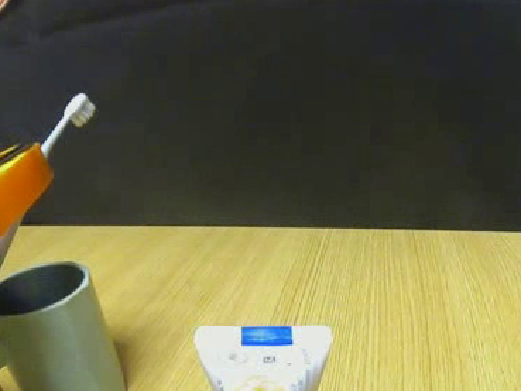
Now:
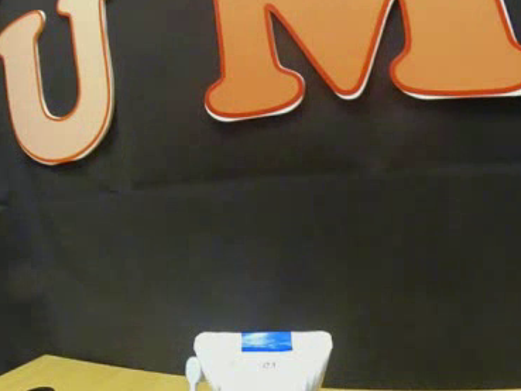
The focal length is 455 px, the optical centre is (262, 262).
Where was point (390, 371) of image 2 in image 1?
[302, 206]
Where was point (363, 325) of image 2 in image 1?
[271, 154]
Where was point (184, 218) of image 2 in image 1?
[88, 61]
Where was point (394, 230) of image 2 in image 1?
[295, 54]
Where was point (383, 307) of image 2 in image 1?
[291, 134]
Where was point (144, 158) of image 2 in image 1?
[51, 10]
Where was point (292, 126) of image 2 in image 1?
out of view
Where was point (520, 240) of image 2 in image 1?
[429, 64]
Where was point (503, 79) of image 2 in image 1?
out of view
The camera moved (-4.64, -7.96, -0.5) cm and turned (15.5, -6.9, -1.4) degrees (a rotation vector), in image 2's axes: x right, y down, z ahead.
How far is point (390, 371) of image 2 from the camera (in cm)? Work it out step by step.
Same point in image 1: (302, 206)
Lens distortion: too large to triangulate
Estimated depth ~ 50.8 cm
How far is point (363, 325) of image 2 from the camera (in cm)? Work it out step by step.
Same point in image 1: (271, 154)
Lens distortion: too large to triangulate
Estimated depth ~ 50.3 cm
